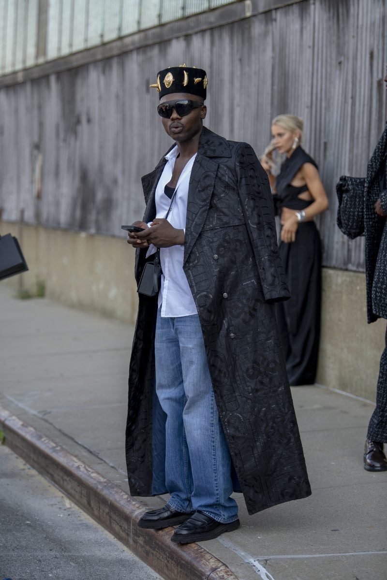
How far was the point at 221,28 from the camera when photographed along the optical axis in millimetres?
16672

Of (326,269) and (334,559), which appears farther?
(326,269)

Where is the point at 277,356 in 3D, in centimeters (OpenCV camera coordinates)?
(35, 28, 750)

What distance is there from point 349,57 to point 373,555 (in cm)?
659

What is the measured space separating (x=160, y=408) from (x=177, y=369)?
1.33ft

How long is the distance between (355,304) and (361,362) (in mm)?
450

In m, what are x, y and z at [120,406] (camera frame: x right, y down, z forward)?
(-0.52, 0.83, 13.02)

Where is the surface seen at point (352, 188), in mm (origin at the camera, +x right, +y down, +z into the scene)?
(844, -537, 9656)

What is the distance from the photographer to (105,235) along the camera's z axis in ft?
70.5

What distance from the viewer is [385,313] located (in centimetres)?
911

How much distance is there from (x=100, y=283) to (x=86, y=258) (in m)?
0.77

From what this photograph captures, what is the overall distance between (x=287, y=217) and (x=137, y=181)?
6443mm

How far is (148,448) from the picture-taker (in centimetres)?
823

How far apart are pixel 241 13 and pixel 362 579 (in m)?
9.76

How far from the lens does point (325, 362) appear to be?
13.9m

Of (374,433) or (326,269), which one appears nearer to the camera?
(374,433)

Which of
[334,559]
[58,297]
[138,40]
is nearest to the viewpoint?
[334,559]

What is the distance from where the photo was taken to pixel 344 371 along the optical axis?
1347cm

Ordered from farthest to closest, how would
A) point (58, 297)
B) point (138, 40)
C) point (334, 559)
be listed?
point (58, 297) → point (138, 40) → point (334, 559)

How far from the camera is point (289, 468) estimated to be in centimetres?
754

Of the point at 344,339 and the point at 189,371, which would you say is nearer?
the point at 189,371

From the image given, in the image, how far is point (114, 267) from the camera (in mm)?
21000

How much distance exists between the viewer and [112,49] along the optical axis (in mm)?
21094
